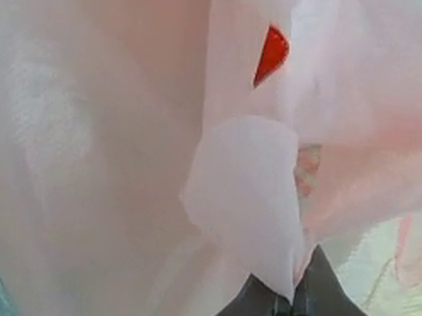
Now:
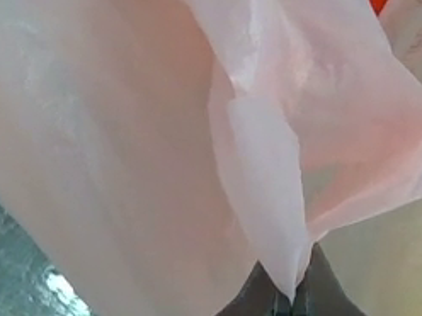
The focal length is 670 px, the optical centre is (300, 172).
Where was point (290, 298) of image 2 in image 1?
on the gripper
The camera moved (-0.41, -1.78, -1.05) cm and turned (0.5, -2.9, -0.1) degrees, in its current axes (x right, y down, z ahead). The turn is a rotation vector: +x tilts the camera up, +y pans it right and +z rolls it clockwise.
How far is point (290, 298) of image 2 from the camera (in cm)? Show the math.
In image 1: it moves with the camera, so can't triangulate
Depth ≈ 11.1 cm
